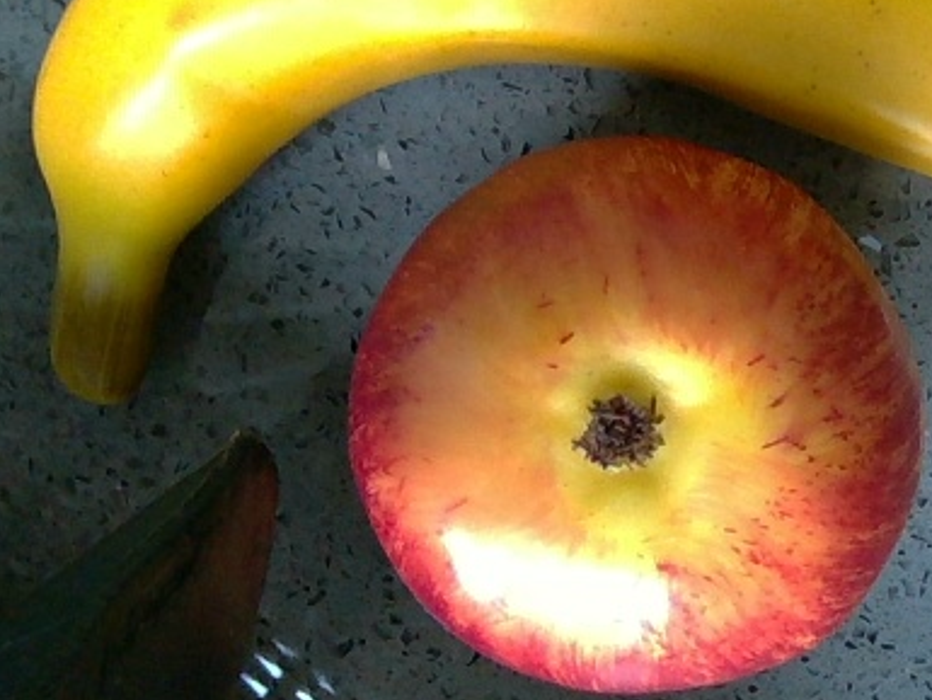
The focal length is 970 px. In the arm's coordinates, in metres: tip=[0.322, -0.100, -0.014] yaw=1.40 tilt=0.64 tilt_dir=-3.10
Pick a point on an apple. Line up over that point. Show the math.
Apple: pixel (637, 386)
Going straight down, the gripper lands at: (654, 472)
Gap right in the image ≈ -0.003 m
Gap up in the image ≈ 0.009 m
Image right, in the arm's axes = (cos(yaw), sin(yaw)) = (cos(1.40), sin(1.40)) = (0.170, 0.985)
Image up, in the arm's axes = (-sin(yaw), cos(yaw)) = (-0.985, 0.170)
Move = gap right × image right + gap up × image up = -0.003 × (0.170, 0.985) + 0.009 × (-0.985, 0.170) = (-0.009, -0.001) m
Goal = tip + move = (0.322, -0.100) + (-0.009, -0.001) = (0.313, -0.101) m
Distance to move = √((-0.009)² + (-0.001)²) = 0.009 m
Lined up before moving (within 0.02 m)? 0.009 < 0.02, so yes
